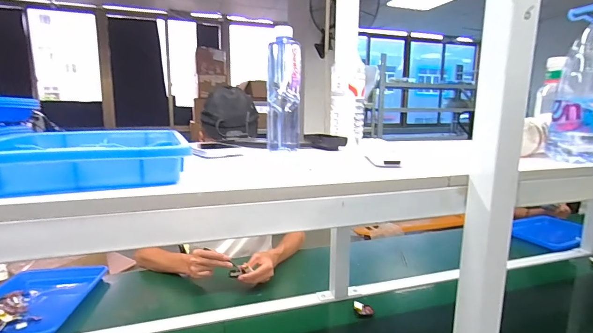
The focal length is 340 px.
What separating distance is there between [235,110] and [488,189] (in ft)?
2.252

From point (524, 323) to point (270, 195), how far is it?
1394 mm

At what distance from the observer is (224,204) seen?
1.173ft

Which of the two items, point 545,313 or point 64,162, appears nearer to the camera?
point 64,162

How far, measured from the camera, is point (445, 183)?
0.436 meters

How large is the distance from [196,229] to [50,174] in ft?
0.480

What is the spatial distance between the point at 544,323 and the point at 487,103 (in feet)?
4.017

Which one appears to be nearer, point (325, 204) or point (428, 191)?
point (325, 204)

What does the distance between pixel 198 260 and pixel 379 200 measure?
0.624 meters

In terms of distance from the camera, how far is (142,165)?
35.0 cm

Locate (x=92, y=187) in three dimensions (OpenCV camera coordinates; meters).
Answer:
(-0.209, 0.021, 0.345)

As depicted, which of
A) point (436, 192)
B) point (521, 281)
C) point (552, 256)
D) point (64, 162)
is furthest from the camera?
point (521, 281)

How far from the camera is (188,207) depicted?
0.344 meters

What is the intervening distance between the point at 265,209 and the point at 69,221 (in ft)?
0.613

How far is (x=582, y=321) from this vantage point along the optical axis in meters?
1.109

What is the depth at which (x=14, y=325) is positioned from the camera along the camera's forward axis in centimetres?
73.6

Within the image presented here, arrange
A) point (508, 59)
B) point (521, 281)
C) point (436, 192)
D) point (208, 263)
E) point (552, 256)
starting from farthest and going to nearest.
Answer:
point (521, 281)
point (552, 256)
point (208, 263)
point (436, 192)
point (508, 59)

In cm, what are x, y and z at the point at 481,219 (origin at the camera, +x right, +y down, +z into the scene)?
(23.6, 6.7, 42.9)

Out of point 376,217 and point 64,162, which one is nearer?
point 64,162

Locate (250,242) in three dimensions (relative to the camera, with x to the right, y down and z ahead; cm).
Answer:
(-15.9, 26.1, 116.0)

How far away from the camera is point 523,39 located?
386mm

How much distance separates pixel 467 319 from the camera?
0.459m

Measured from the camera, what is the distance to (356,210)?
15.88 inches
